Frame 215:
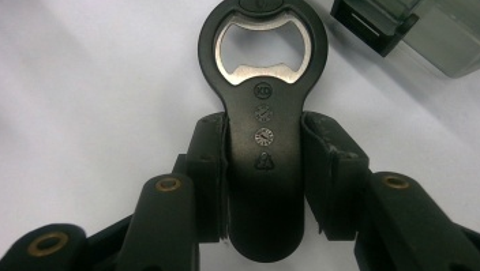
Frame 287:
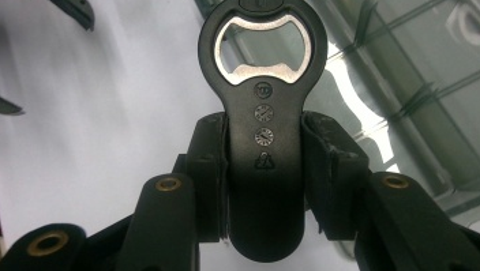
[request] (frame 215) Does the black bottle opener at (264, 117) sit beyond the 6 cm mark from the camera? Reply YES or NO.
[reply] YES
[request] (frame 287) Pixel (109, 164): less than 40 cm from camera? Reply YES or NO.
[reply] YES
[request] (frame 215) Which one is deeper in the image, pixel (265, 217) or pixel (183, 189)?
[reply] Pixel (265, 217)
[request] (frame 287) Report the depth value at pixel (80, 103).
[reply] 22.3 cm
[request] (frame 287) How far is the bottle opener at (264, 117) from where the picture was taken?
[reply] 9.2 cm
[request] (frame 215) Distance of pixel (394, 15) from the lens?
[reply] 8.8 cm
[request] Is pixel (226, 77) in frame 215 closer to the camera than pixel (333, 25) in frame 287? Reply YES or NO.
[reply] YES
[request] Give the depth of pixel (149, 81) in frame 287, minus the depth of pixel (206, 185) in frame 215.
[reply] 13.4 cm
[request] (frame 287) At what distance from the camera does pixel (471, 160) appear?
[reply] 15.1 cm
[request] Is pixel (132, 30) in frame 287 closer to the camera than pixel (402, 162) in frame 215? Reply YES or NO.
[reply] NO
